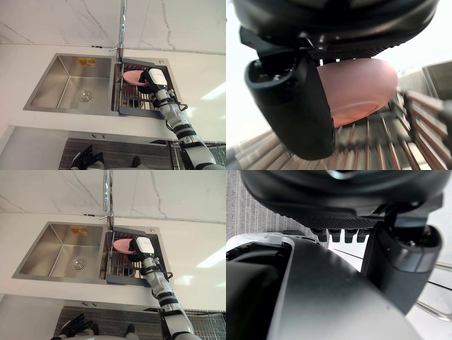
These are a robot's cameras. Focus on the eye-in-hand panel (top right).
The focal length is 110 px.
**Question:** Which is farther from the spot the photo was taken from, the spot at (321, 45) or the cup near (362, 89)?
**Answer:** The cup near (362, 89), it's more distant.

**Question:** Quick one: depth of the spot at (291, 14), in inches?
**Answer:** Somewhere near 1.6 in.

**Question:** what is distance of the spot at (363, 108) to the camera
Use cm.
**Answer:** I'd estimate 9.4 cm.

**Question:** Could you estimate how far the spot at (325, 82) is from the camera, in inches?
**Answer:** Looks like 3.1 in.

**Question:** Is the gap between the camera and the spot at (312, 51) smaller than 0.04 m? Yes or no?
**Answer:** no

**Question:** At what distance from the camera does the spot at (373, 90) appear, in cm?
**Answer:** Around 8.8 cm.

